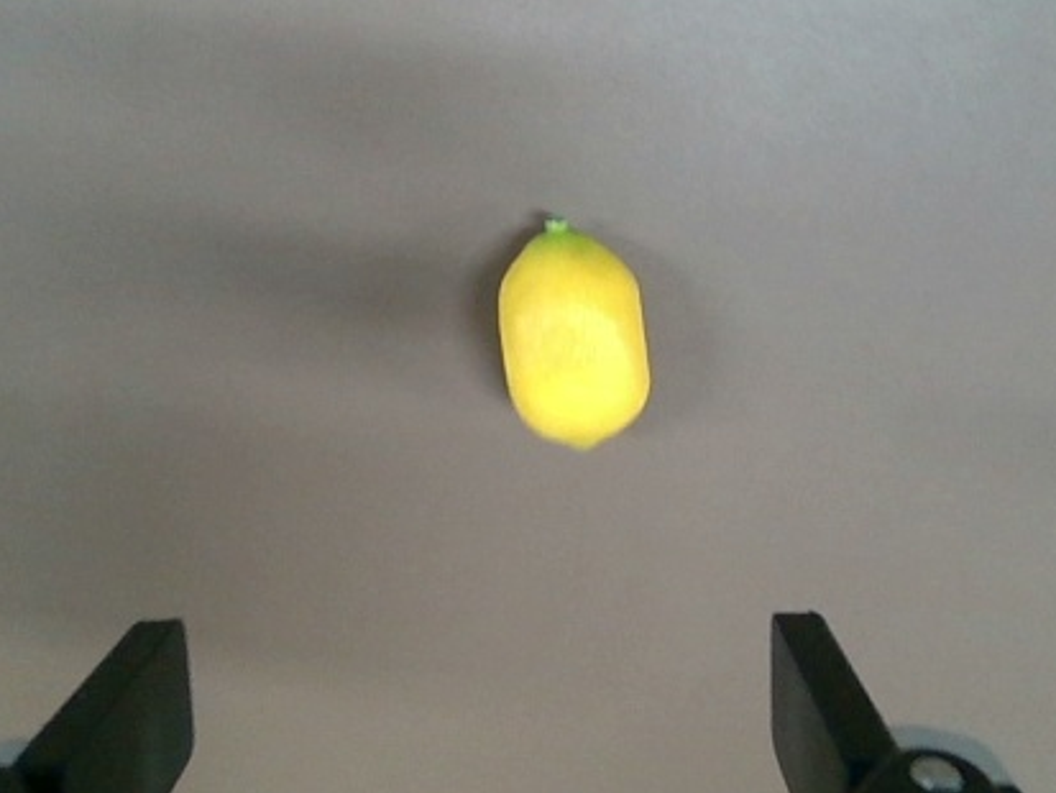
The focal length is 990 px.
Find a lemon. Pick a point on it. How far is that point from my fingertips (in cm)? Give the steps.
Where the fingertips would meet: at (483, 627), depth ~ 16.4 cm
Lemon: at (568, 300), depth ~ 36.8 cm
Ahead = object depth - fingertip depth = 36.8 - 16.4 = 20.4 cm
Right of the fingertips ~ 1.8 cm
Down from the fingertips ~ -4.8 cm
Distance = sqrt(ahead**2 + right**2 + down**2) = sqrt(20.4**2 + 1.8**2 + (-4.8)**2) = 21.0 cm
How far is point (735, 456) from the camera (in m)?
0.441
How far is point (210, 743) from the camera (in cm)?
49.0
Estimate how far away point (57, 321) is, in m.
0.439
